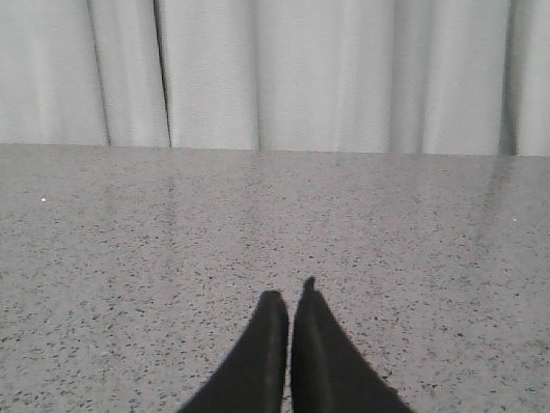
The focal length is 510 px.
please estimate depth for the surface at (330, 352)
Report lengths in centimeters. 8.7
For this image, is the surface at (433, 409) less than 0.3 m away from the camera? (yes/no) yes
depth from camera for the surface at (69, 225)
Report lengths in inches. 16.2
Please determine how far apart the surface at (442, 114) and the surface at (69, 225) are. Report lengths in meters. 0.418
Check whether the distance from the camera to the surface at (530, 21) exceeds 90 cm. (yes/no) no
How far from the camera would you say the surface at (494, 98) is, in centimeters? 59.3
